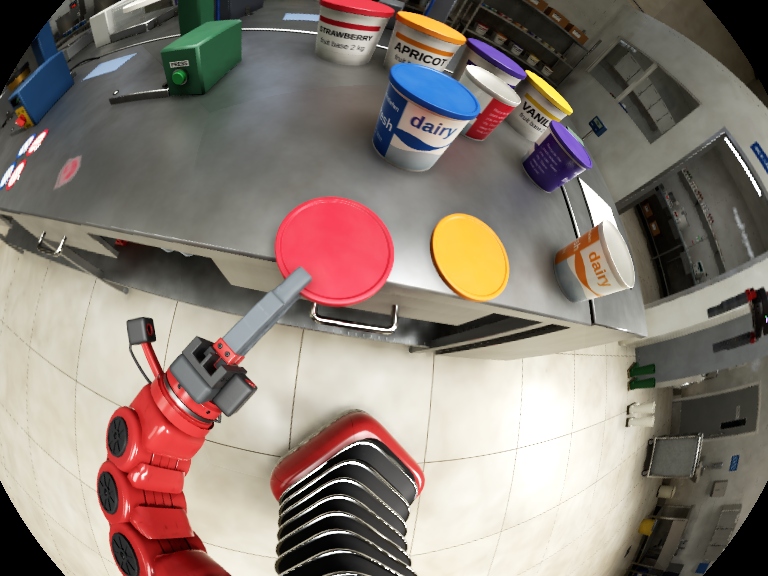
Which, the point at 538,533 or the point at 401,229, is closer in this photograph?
the point at 401,229

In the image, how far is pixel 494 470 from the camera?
109.8cm

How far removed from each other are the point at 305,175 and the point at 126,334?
1254 millimetres

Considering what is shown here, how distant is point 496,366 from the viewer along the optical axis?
4.240 ft

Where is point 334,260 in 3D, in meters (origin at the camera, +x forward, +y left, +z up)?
(0.259, 0.050, 0.028)

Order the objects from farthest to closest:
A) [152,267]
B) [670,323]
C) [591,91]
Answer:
[591,91] → [670,323] → [152,267]

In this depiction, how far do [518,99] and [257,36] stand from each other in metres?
0.683

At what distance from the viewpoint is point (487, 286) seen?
1.062 ft

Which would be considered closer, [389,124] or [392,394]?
[389,124]

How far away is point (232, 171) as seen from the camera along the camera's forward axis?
0.895ft

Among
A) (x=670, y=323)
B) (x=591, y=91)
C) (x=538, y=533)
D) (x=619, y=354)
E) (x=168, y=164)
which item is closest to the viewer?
(x=168, y=164)

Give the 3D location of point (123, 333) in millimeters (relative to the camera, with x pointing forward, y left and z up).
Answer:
(764, 1228, -214)

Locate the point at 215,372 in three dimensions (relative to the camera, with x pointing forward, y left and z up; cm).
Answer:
(15.8, 12.6, -6.3)

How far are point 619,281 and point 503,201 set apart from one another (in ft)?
0.792

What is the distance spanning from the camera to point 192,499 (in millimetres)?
644

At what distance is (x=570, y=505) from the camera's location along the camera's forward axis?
114.3 cm

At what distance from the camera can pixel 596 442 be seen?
1386 millimetres

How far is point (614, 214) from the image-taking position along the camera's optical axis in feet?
2.114

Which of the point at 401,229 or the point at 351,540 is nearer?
the point at 401,229

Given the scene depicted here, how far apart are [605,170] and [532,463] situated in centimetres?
321.6

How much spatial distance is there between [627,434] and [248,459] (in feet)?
11.086

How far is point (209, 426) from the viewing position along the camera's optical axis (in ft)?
0.562

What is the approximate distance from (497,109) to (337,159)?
30.5 centimetres
